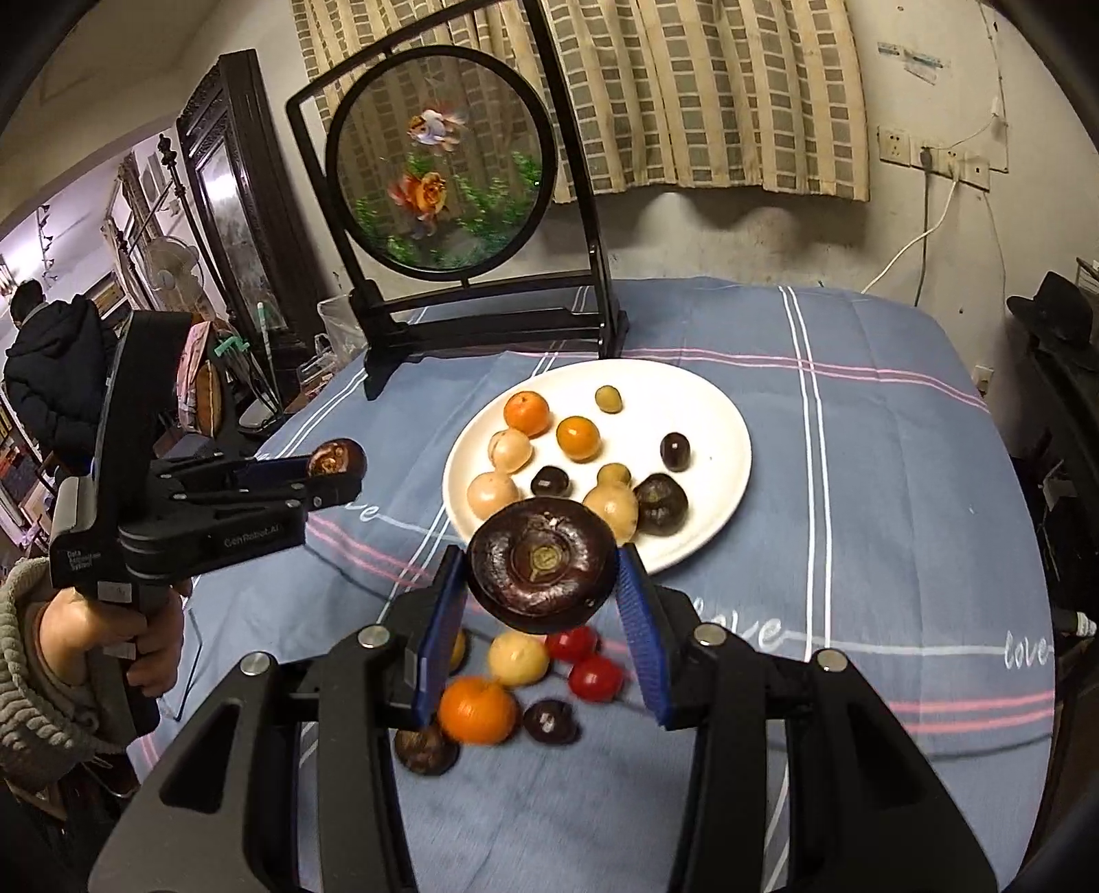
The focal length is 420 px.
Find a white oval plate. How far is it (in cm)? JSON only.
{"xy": [665, 398], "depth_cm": 39.0}
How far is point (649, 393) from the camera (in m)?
0.402
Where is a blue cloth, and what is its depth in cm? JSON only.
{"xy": [879, 534], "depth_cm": 22.9}
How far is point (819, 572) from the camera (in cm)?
23.2
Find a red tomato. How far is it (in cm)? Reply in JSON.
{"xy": [597, 677], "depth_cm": 21.5}
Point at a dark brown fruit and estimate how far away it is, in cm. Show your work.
Location: (661, 500)
Edge pixels: (638, 506), (688, 502)
Size in pixels = sqrt((688 - 638)**2 + (506 - 502)**2) = 50 px
Real size ~ 3.6 cm
Depth = focal length * real size / size in pixels = 420 * 3.6 / 50 = 30.2 cm
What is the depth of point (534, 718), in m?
0.209
